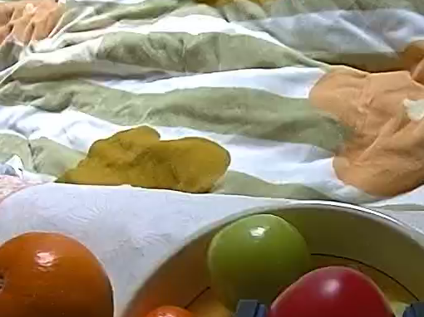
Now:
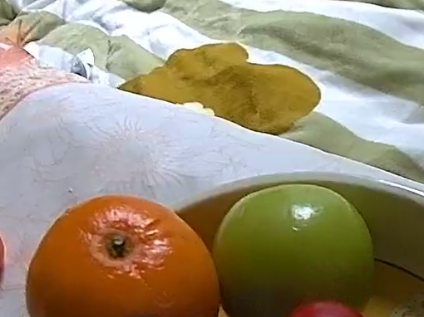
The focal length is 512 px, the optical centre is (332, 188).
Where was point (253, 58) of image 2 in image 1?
[164, 136]
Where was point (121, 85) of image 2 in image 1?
[56, 180]
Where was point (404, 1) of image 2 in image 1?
[281, 59]
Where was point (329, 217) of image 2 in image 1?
[276, 231]
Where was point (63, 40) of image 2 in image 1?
out of view
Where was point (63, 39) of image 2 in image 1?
out of view
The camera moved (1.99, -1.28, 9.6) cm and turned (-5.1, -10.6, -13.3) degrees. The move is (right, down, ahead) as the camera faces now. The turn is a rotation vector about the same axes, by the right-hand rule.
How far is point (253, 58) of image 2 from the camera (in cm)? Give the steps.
In image 1: (164, 136)
Lens distortion: too large to triangulate
Estimated depth ≈ 58.5 cm
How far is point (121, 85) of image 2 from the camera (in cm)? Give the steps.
In image 1: (56, 180)
Lens distortion: too large to triangulate
Estimated depth ≈ 60.8 cm
